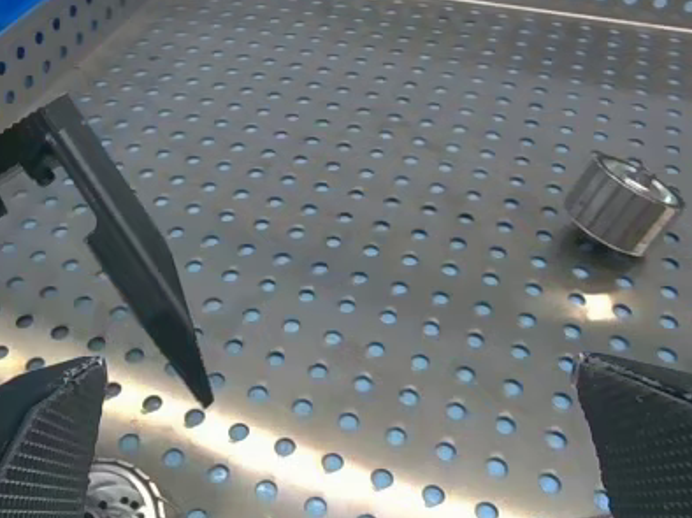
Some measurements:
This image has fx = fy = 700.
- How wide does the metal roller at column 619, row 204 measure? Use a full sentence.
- The real width of the metal roller at column 619, row 204 is roughly 3.6 cm.
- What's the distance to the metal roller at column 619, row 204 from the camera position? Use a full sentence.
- From the lens, the metal roller at column 619, row 204 is about 25.9 cm away.
